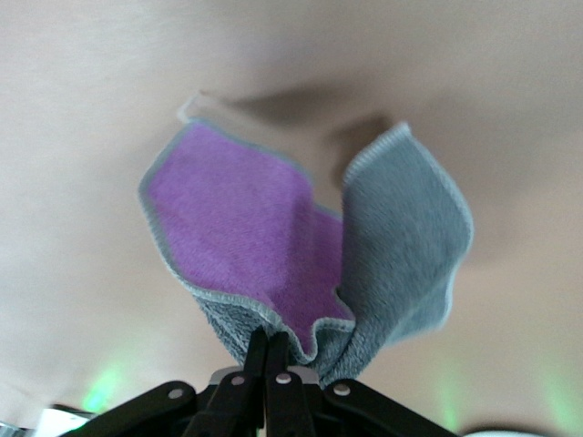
Question: is point (472, 292) closer than 70 centimeters to the camera
Answer: Yes.

Question: what depth is the towel located at (392, 238) at
In cm, please.
Answer: 17.2

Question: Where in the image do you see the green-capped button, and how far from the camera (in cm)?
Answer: Green-capped button not visible.

Question: Which of point (344, 146) or point (14, 260) is the shorter distance from the camera?
Answer: point (344, 146)

